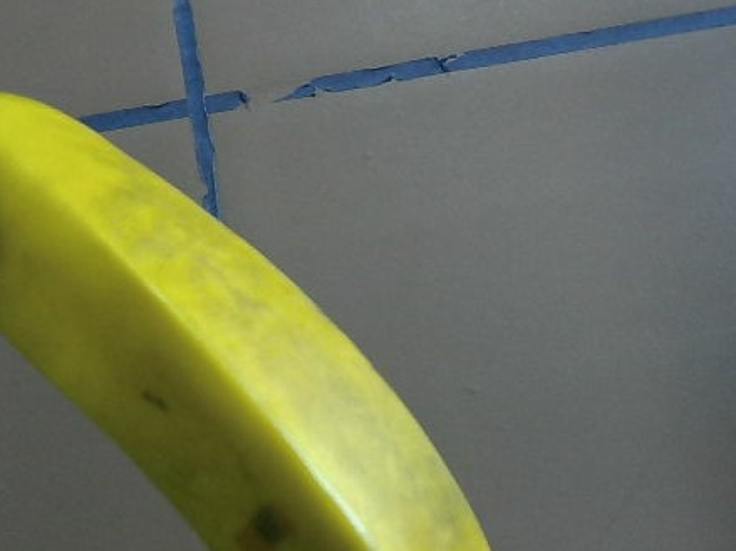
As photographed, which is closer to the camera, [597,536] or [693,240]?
[597,536]

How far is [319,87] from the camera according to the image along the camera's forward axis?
0.395 metres

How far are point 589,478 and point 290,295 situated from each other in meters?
0.276

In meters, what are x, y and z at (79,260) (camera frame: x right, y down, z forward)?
(-0.038, -0.002, 0.100)

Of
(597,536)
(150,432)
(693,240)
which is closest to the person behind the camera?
(150,432)

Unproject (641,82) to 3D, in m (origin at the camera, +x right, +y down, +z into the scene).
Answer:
(0.138, -0.097, 0.400)

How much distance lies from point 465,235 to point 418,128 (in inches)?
2.36

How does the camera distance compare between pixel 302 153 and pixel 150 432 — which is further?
pixel 302 153

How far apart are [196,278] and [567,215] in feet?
0.996

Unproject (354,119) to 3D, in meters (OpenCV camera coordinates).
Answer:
(-0.007, -0.078, 0.392)

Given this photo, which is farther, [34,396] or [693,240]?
[693,240]

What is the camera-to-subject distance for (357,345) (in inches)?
14.40

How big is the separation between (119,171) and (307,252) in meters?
0.261

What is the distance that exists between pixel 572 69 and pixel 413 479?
1.097 ft

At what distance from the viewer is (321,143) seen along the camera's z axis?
1.274 feet

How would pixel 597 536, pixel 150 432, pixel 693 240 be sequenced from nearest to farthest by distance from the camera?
1. pixel 150 432
2. pixel 597 536
3. pixel 693 240

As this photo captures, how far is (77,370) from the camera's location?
0.333 ft

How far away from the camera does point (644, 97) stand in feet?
1.305

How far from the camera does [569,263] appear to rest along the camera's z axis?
377 mm

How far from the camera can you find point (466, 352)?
1.201 feet

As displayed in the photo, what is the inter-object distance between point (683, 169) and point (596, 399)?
123mm

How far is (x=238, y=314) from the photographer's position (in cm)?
10.6

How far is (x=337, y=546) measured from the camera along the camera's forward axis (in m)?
0.097
